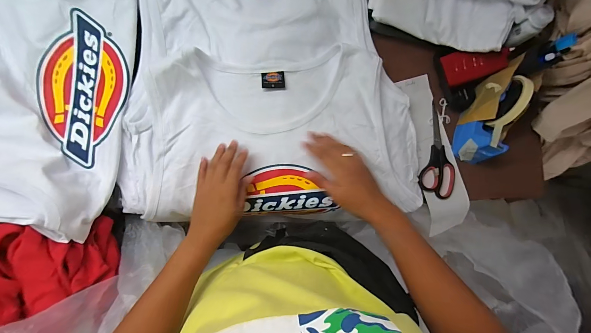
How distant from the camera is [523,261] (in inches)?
23.87

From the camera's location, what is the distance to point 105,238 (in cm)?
41.9

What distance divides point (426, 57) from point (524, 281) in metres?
0.547

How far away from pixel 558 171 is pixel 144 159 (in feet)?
2.843

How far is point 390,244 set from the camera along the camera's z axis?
0.369 m

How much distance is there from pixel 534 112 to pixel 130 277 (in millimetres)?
772

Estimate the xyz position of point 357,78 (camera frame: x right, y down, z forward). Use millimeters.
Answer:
(109, -156, 471)

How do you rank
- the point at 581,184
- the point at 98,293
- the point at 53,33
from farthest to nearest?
1. the point at 581,184
2. the point at 53,33
3. the point at 98,293

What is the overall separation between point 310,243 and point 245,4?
1.360 feet

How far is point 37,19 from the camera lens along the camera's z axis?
421 mm

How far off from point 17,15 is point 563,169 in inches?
42.91

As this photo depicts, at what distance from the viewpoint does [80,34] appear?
1.430 feet

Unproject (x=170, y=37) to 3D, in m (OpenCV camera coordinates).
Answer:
(-0.213, -0.220, 0.453)

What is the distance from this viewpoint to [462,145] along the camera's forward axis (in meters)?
0.493

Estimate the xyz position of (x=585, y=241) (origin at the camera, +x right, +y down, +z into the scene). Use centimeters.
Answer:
(150.5, 38.9, 138.0)

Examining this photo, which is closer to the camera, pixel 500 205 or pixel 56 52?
pixel 56 52

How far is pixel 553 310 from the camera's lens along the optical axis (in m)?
0.552

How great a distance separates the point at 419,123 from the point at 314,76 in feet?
0.729

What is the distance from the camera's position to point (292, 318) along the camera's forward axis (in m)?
0.217

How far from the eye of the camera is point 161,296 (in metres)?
0.324

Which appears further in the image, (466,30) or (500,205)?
(500,205)

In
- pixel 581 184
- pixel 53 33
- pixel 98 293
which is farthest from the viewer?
pixel 581 184

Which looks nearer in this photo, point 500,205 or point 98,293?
point 98,293
